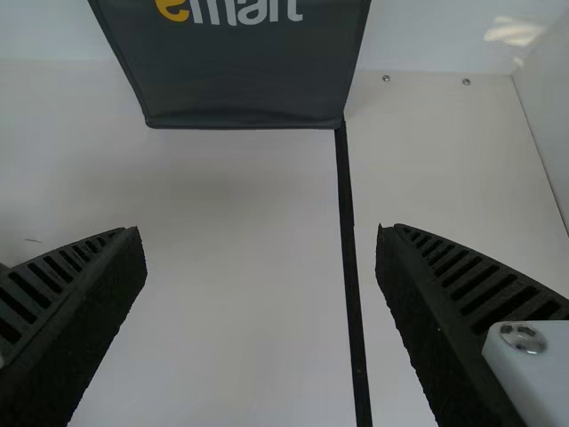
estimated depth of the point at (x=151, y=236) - 18 in.
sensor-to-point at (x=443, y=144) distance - 21 in.
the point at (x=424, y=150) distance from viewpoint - 21 in.
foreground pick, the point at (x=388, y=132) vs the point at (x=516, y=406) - The point at (x=516, y=406).
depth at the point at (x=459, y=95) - 23 in.
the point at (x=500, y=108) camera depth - 23 in.
